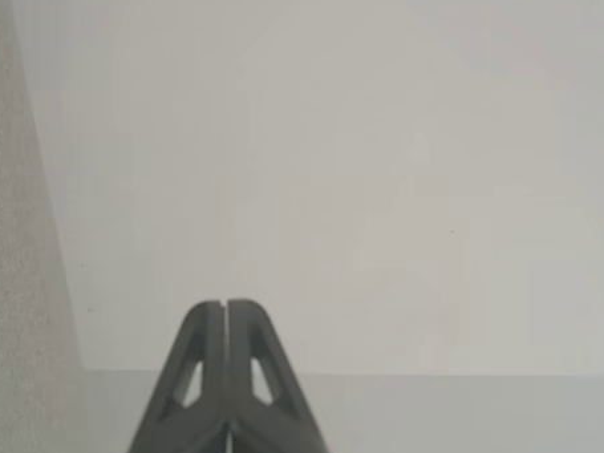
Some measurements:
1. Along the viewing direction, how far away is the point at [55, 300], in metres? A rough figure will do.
0.42 metres.
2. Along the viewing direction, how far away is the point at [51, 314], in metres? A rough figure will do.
0.41 metres.
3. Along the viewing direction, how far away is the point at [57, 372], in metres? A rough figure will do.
0.43 metres.
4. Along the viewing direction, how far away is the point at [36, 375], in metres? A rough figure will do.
0.38 metres.
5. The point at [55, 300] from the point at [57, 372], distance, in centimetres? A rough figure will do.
5 centimetres or so.
